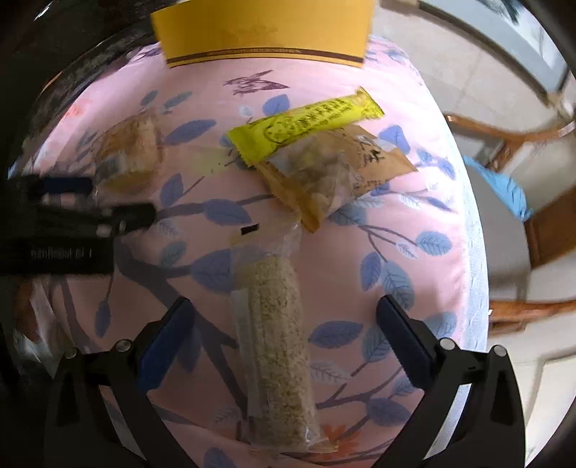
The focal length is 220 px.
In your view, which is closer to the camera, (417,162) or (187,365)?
(187,365)

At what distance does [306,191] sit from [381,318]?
80 mm

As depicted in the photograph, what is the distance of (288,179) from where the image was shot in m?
0.131

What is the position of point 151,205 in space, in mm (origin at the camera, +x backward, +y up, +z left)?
(-130, 20, 92)

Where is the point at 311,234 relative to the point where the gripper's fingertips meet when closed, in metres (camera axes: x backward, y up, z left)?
(-0.004, 0.037, -0.014)

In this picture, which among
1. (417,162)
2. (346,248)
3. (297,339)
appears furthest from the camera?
(417,162)

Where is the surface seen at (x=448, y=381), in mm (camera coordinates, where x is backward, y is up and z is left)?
(-43, -46, -51)

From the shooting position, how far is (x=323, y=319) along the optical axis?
110 mm

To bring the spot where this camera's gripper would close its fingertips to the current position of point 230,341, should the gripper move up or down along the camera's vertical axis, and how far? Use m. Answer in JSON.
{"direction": "down", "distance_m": 0.020}

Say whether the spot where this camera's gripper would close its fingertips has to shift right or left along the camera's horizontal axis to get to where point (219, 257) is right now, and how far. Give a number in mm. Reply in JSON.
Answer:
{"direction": "left", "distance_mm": 40}

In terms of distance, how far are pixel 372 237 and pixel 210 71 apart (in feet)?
1.000

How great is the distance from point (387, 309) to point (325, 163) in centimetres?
8.9

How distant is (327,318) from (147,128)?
0.630ft

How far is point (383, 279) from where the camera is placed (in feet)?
0.390

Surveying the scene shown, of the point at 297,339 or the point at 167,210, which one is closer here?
the point at 297,339

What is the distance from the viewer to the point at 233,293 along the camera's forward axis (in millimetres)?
98

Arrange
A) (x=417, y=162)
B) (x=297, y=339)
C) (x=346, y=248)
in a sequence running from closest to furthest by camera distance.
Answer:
(x=297, y=339), (x=346, y=248), (x=417, y=162)

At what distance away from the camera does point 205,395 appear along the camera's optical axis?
0.302 feet

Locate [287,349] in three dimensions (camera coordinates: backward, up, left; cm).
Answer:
(-8.0, -4.6, -0.1)

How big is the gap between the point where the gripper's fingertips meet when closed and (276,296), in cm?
4.1

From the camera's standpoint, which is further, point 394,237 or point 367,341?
point 394,237

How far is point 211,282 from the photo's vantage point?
0.395 ft

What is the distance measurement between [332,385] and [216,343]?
6.6cm

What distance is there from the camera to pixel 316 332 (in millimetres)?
107

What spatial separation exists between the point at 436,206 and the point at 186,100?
27.2 cm

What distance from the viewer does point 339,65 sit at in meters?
0.238

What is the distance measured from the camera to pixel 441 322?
0.343 feet
